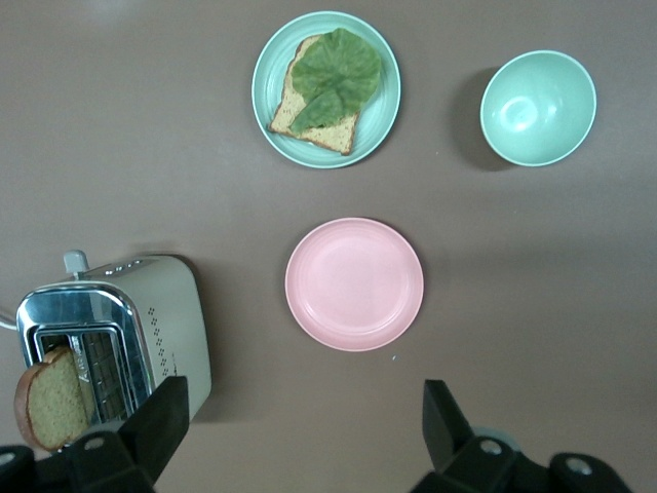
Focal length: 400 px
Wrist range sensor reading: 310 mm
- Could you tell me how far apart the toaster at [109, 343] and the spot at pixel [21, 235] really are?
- 0.320 meters
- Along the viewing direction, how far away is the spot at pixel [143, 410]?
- 0.123 meters
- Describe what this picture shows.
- A toaster with a slice of bread in it, a pink plate, a green bowl and a green plate holding bread topped with a green leaf sit on a grey-brown surface, with black gripper parts at the bottom edge.
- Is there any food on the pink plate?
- No, the pink plate is empty.
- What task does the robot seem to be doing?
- Making a sandwich
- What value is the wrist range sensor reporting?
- 310 mm
